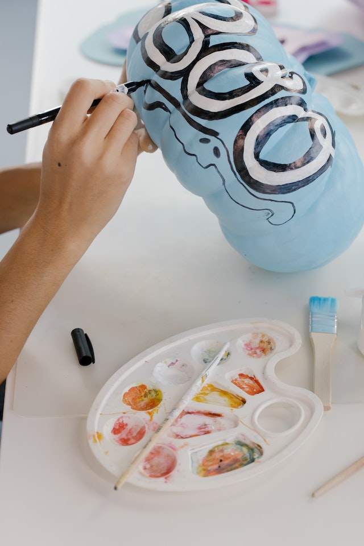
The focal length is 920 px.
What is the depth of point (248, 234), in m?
0.945
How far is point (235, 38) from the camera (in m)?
0.883
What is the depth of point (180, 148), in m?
0.894
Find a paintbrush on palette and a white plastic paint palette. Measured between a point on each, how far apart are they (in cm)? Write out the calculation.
Paintbrush on palette: pixel (172, 416), depth ~ 82.3 cm
White plastic paint palette: pixel (213, 417), depth ~ 83.1 cm
Difference across the image ~ 3.7 cm
Depth difference = 83.1 - 82.3 = 0.8 cm
Distance = sqrt(difference across the image**2 + depth difference**2) = sqrt(3.7**2 + 0.8**2) = 3.8 cm
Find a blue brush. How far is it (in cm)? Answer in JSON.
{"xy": [322, 344], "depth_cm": 91.0}
